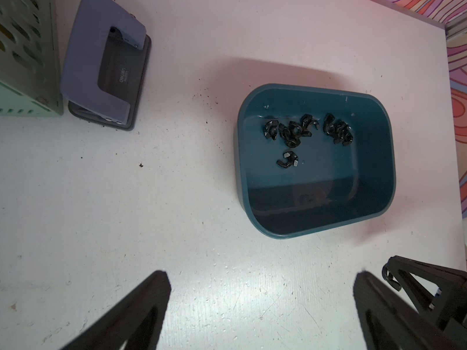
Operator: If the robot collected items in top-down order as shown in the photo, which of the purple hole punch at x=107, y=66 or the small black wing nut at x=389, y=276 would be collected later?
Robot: the small black wing nut
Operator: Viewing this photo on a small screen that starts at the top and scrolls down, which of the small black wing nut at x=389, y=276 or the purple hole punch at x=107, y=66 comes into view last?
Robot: the small black wing nut
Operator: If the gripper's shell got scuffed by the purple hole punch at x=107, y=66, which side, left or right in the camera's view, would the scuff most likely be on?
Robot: left
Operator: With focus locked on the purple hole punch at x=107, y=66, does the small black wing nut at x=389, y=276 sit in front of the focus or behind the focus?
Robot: behind the focus
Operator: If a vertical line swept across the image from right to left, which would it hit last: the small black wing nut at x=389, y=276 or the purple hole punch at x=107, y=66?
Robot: the purple hole punch
